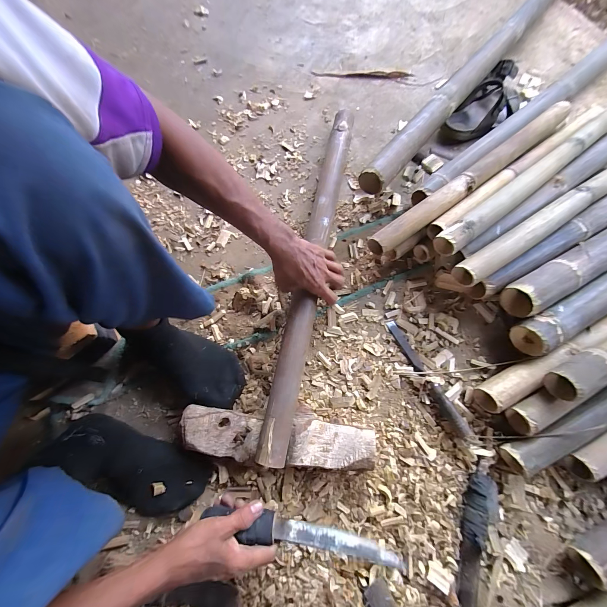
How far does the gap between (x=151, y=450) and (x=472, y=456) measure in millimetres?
563

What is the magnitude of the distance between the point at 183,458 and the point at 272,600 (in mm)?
261

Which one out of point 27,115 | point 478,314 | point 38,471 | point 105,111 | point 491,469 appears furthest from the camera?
point 478,314

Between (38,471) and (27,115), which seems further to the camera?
(38,471)

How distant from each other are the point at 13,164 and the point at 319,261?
388 millimetres

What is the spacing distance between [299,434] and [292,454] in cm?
3.3

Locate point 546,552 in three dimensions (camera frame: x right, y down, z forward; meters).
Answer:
(0.412, 0.423, 0.463)

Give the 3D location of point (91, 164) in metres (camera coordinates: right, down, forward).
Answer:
(-0.123, -0.081, 0.158)

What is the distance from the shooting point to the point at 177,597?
1.381 ft

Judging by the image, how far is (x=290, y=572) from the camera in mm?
445

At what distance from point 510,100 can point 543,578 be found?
40.42 inches

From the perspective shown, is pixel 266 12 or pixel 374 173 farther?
pixel 266 12

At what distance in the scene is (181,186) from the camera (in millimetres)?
361

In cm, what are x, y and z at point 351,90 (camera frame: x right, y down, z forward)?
(13.4, -60.3, 77.1)

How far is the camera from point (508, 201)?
0.534 meters

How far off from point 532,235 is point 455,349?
257 mm

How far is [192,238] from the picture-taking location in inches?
24.32

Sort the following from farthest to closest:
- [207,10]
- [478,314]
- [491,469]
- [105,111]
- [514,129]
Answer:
[207,10]
[514,129]
[478,314]
[491,469]
[105,111]

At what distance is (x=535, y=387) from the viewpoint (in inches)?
19.39

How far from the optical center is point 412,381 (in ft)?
1.763

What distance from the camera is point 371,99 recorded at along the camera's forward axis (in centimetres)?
76.2

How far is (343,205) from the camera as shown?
65.9 cm

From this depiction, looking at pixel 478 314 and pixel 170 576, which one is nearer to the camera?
pixel 170 576
